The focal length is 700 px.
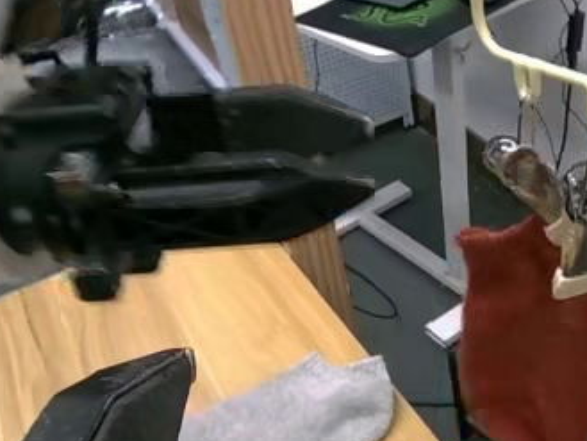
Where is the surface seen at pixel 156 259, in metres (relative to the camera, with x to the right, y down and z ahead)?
(-0.043, 0.013, 0.227)

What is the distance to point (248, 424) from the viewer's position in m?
0.422

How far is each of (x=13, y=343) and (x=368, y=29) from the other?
627 mm

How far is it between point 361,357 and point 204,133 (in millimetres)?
256

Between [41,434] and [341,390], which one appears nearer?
[41,434]

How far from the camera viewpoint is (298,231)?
0.204m

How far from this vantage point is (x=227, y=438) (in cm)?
41.5

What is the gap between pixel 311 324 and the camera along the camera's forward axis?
492mm

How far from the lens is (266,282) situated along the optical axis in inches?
21.13

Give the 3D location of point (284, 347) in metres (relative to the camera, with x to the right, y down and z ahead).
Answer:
(-0.006, 0.087, 0.478)

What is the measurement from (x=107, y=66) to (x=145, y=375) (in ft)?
0.515

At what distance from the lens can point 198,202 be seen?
0.199 m

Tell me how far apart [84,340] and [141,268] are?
32.0 centimetres

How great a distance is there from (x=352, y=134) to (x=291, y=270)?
310 millimetres

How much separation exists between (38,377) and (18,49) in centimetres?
33.8

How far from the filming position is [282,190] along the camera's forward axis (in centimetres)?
19.7

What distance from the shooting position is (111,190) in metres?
0.201

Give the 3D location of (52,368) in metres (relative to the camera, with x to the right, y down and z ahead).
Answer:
(-0.167, 0.104, 0.502)

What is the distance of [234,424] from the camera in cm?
42.4
